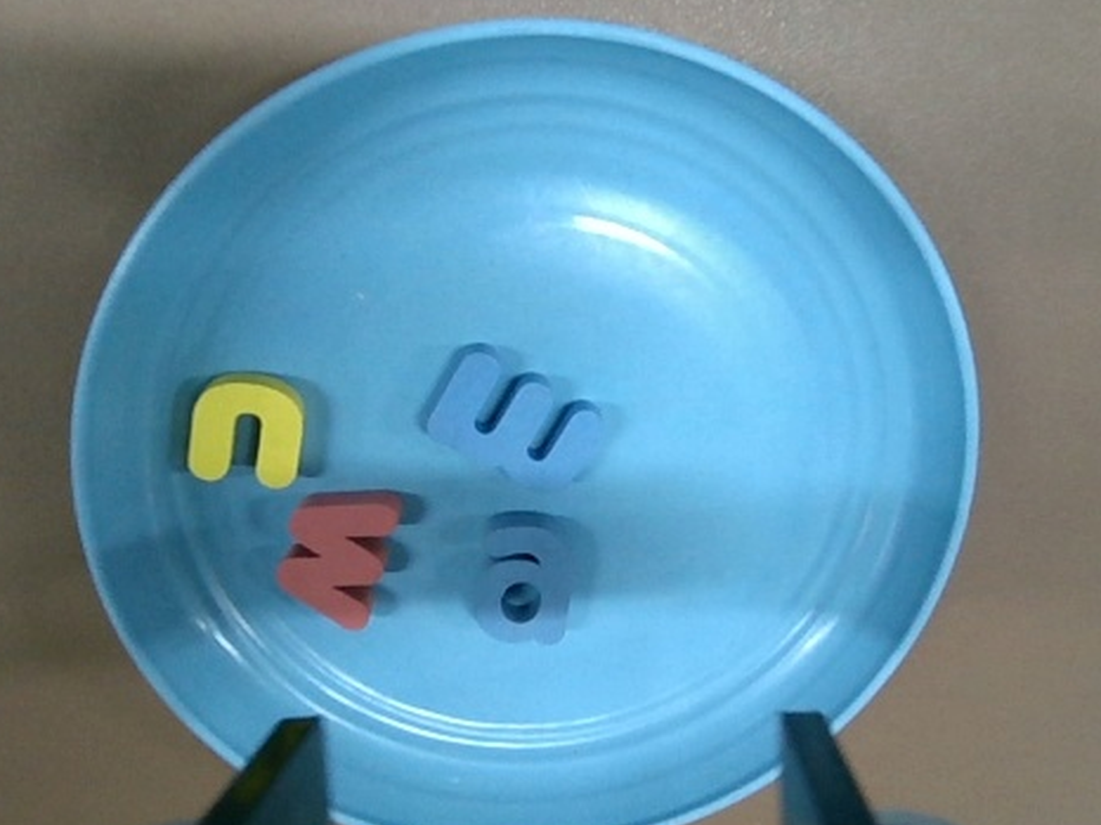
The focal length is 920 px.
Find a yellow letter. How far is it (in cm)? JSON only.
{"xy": [261, 395], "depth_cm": 20.0}
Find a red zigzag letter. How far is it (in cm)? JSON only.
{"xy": [334, 566], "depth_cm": 21.6}
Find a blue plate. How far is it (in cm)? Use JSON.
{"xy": [601, 211], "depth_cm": 20.3}
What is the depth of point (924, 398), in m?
0.214
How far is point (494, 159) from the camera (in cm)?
19.5
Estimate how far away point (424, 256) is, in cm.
20.1
